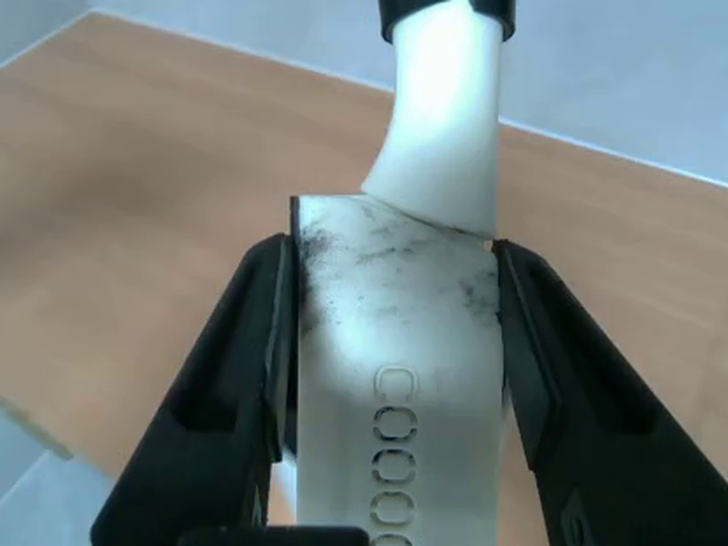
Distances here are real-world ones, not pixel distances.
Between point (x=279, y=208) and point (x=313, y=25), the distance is twelve inches.
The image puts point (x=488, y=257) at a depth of five inches.
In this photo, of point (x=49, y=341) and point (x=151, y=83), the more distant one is point (x=151, y=83).
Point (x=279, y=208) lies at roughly twenty-six inches from the camera.
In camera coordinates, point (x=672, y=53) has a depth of twenty-two inches.
